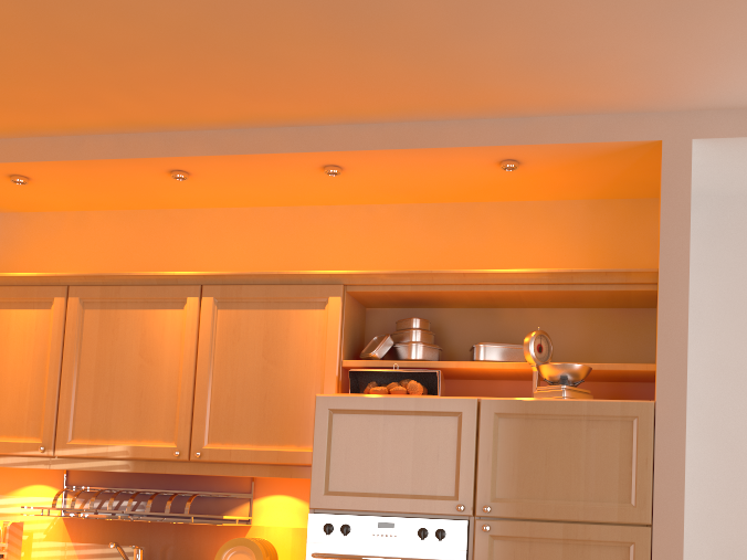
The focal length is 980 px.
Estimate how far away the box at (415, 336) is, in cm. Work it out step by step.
Edges: (390, 335), (434, 337)
Actual span ≈ 17.7 cm
Apparent span = sqrt((434 - 390)^2 + (337 - 335)^2) = 44 px
Distance from the camera = focal length * actual span / apparent span = 980 * 17.7 / 44 = 394.2 cm
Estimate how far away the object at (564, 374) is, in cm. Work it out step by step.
Edges: (537, 369), (590, 372)
Actual span ≈ 18.8 cm
Apparent span = sqrt((590 - 537)^2 + (372 - 369)^2) = 53 px
Distance from the camera = focal length * actual span / apparent span = 980 * 18.8 / 53 = 347.6 cm
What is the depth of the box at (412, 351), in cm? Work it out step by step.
Edges: (383, 356), (440, 357)
Actual span ≈ 22.8 cm
Apparent span = sqrt((440 - 383)^2 + (357 - 356)^2) = 57 px
Distance from the camera = focal length * actual span / apparent span = 980 * 22.8 / 57 = 392.0 cm
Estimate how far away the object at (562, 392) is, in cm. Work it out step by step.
Edges: (534, 392), (591, 392)
Actual span ≈ 20.3 cm
Apparent span = 591 - 534 = 57 px
Distance from the camera = focal length * actual span / apparent span = 980 * 20.3 / 57 = 349.0 cm
